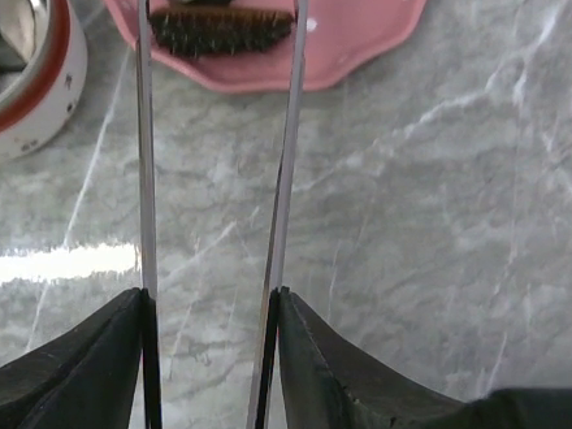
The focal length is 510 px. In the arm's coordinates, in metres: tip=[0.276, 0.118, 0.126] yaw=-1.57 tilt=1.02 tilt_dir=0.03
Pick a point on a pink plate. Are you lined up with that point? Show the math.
Pink plate: at (373, 9)
Going straight down, the gripper lands at: (230, 309)
Error right in the picture ≈ 0.078 m
Error up in the picture ≈ 0.161 m
Picture right, in the arm's axes = (cos(yaw), sin(yaw)) = (cos(-1.57), sin(-1.57)) = (0.001, -1.000)
Picture up, in the arm's axes = (-sin(yaw), cos(yaw)) = (1.000, 0.001)
Move = error right × picture right + error up × picture up = 0.078 × (0.001, -1.000) + 0.161 × (1.000, 0.001) = (0.161, -0.078) m
New position = tip + move = (0.276, 0.118) + (0.161, -0.078) = (0.437, 0.040) m
Length of the move = √(0.161² + (-0.078)²) = 0.179 m
Lined up (within 0.02 m)? 0.179 ≥ 0.02, so no
